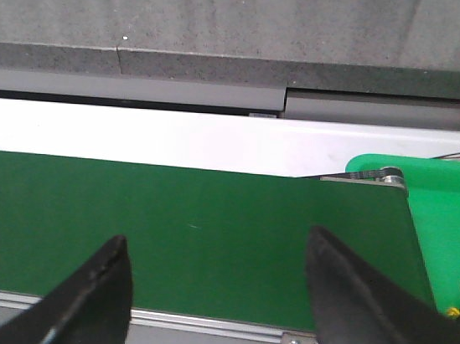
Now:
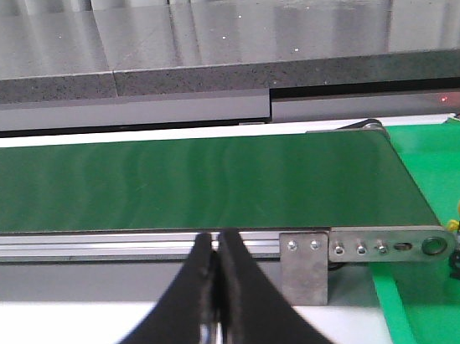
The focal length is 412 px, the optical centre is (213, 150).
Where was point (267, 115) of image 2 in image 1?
[281, 108]
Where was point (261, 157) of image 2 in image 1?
[272, 212]
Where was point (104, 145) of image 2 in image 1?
[106, 163]
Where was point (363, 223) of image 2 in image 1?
hidden
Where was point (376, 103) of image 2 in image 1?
[398, 112]
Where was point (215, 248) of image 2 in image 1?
on the gripper
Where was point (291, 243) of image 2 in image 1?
[293, 342]
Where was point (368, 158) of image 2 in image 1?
[382, 231]
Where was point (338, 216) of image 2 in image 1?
hidden
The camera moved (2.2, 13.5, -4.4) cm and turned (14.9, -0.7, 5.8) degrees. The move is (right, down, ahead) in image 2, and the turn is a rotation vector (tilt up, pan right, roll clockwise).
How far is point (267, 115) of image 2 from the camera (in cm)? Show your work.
Same point in image 1: (281, 108)
Lens distortion: small
Corrected for the turn = (281, 108) rotated by (-14.9, 0.7, -5.8) degrees = (287, 209)
Disparity in y = 209 - 115 = 94 px
Pixels from centre = 209 - 150 = 59 px
Depth = (focal length * move down - pixels from centre * move ahead) / disparity = (412 * 13.5 - 59 * (-4.4)) / 94 = (5562 - (-259.6)) / 94 = 5821.6 / 94 = 61.9 cm
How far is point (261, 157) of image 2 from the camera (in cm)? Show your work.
Same point in image 1: (272, 212)
Lens distortion: small
Corrected for the turn = (272, 212) rotated by (-14.9, 0.7, -5.8) degrees = (294, 322)
Disparity in y = 322 - 157 = 165 px
Pixels from centre = 322 - 150 = 172 px
Depth = (focal length * move down - pixels from centre * move ahead) / disparity = (412 * 13.5 - 172 * (-4.4)) / 165 = (5562 - (-756.8)) / 165 = 6318.8 / 165 = 38.3 cm
